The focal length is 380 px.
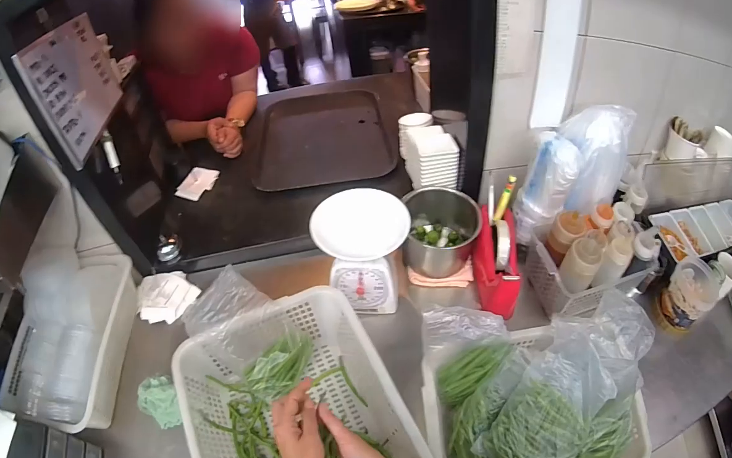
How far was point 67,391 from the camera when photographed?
48.1 cm

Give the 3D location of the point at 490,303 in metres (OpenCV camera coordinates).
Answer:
(0.221, 0.126, 0.632)

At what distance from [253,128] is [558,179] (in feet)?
2.79

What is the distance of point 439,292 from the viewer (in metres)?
0.80

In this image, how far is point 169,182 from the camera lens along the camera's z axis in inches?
35.25

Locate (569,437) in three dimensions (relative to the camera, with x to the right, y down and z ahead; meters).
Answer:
(0.273, 0.258, 0.386)

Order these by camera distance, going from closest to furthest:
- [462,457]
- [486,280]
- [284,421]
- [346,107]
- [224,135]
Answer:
[284,421] < [462,457] < [486,280] < [224,135] < [346,107]

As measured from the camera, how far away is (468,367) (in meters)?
0.49

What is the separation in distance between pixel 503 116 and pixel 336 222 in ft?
1.19

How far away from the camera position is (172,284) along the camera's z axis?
2.342 feet

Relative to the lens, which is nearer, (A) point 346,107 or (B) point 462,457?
(B) point 462,457

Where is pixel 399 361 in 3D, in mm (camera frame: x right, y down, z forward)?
(66, 246, 681)

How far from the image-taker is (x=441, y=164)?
0.73 metres

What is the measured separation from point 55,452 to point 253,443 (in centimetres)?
34.6

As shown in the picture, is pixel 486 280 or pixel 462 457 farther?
pixel 486 280

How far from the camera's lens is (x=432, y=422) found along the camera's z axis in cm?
46.0

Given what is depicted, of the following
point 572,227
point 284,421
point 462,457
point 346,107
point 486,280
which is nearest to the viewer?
point 284,421

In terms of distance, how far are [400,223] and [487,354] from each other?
245 millimetres

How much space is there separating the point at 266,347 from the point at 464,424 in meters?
0.34

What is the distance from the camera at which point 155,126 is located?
3.176 feet

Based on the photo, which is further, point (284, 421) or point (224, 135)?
point (224, 135)

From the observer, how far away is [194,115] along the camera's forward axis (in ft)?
3.58

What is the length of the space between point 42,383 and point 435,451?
0.72 metres
